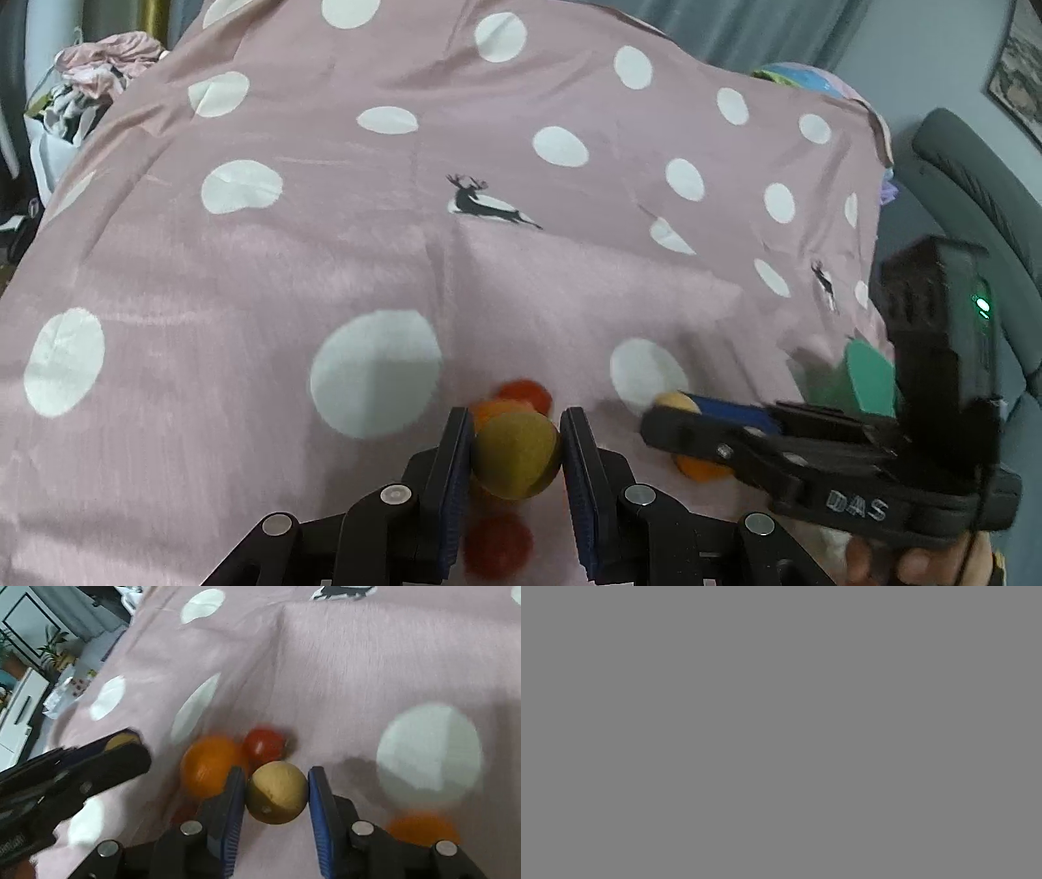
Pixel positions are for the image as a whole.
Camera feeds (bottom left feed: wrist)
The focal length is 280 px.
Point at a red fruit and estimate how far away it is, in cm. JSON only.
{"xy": [263, 746], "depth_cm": 18.2}
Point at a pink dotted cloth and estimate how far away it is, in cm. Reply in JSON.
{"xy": [415, 645], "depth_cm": 18.0}
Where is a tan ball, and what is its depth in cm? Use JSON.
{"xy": [277, 793], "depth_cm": 11.6}
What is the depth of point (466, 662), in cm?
15.9
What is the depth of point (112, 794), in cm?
23.2
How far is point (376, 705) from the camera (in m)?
0.187
